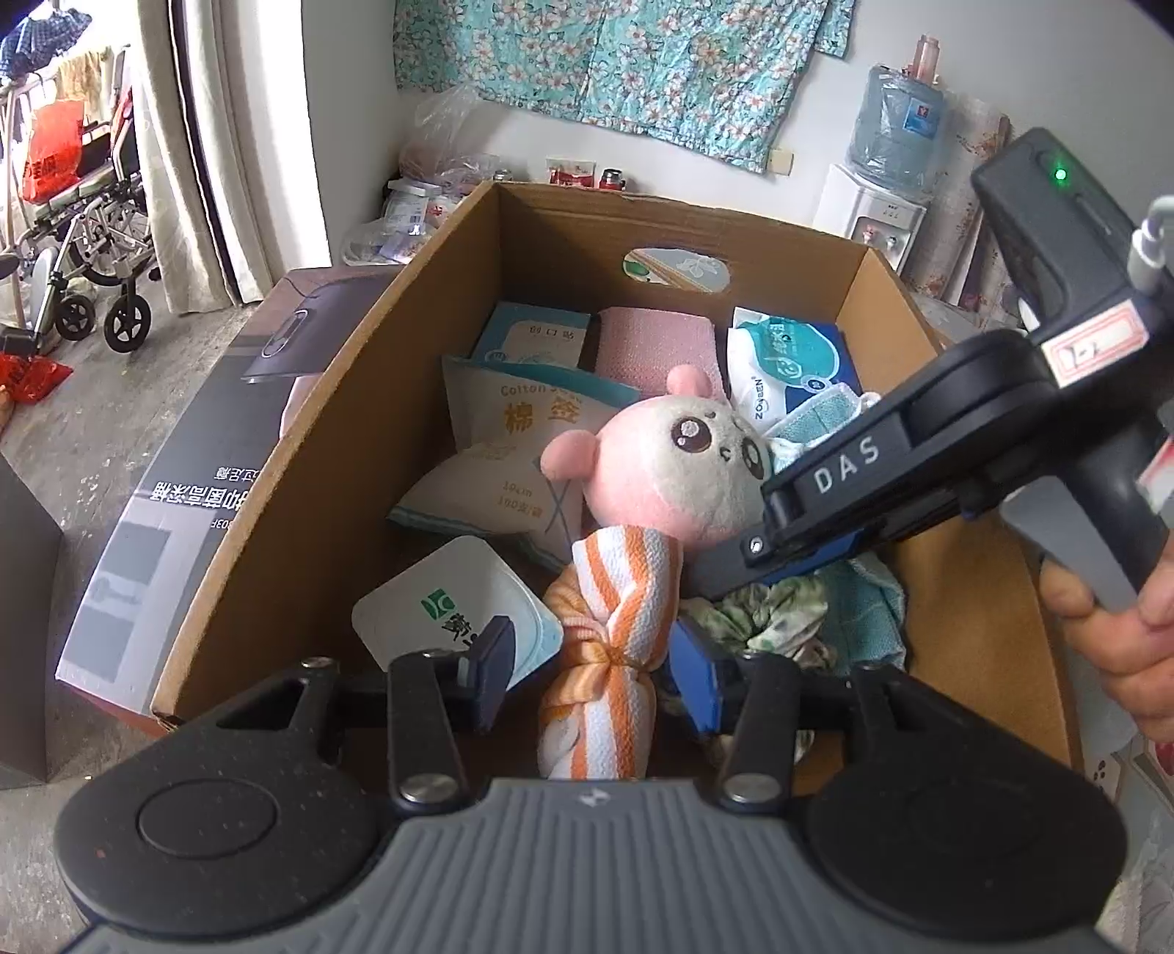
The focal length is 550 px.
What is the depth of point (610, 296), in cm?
41.2
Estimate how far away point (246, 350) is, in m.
0.455
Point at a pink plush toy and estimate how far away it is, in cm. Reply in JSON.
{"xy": [676, 461], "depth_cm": 22.9}
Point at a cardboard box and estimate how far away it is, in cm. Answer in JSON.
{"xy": [352, 410], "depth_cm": 21.1}
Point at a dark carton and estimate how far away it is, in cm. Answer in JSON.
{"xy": [213, 470], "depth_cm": 37.5}
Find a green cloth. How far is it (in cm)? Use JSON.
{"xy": [771, 616], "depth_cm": 20.9}
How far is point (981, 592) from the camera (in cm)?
19.1
